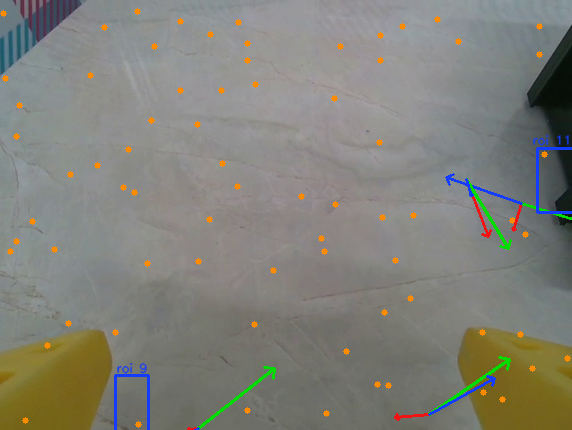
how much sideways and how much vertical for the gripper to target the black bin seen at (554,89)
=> Approximately 163 mm to the right and 49 mm up.
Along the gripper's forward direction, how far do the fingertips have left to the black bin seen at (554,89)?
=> I'd say 151 mm.
